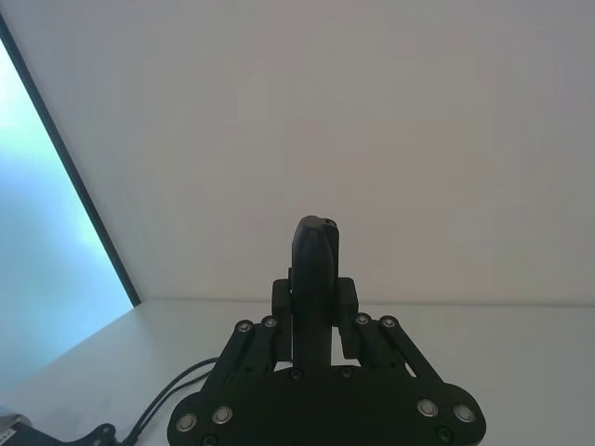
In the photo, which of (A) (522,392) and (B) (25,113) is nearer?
(A) (522,392)

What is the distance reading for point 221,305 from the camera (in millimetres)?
692

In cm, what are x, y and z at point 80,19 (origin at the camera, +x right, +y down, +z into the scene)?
(-36.5, -34.1, 60.4)

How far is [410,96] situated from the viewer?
1.426 feet

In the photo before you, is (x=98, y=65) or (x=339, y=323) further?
(x=98, y=65)

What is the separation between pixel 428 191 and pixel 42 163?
2.487 ft

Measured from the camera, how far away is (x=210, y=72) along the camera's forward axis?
54.3 centimetres

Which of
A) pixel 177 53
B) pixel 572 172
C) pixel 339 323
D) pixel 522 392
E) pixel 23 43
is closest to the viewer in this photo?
pixel 339 323

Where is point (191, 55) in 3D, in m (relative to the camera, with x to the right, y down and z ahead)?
(-0.161, -0.252, 0.545)

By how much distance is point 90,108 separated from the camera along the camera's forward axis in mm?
679

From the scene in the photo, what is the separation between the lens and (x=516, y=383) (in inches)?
13.85

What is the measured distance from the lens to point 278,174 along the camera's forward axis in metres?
0.564

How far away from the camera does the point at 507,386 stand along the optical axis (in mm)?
351

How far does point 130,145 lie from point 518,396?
2.265ft

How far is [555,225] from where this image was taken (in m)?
0.423

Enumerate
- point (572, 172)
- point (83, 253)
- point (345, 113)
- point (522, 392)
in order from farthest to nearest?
point (83, 253) > point (345, 113) > point (572, 172) > point (522, 392)

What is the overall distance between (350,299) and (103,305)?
2.836 ft

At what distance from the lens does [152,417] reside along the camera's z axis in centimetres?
44.1

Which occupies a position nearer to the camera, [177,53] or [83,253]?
[177,53]

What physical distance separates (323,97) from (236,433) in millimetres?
451

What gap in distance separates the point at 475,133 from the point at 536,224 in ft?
0.435

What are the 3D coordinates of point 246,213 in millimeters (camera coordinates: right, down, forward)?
(-89, -17, 623)

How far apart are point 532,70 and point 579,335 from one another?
0.287 metres
